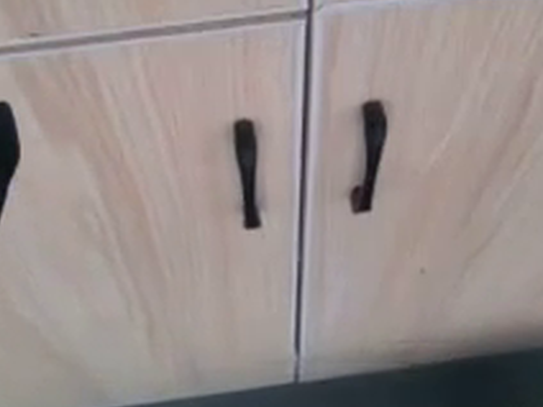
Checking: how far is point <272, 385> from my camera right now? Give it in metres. ~1.055m
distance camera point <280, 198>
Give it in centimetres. ~55.3cm
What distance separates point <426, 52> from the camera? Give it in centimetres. ~42.2cm
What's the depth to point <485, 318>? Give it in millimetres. ~865mm
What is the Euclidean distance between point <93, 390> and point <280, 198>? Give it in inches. ~18.5in
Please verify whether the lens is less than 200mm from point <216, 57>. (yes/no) no
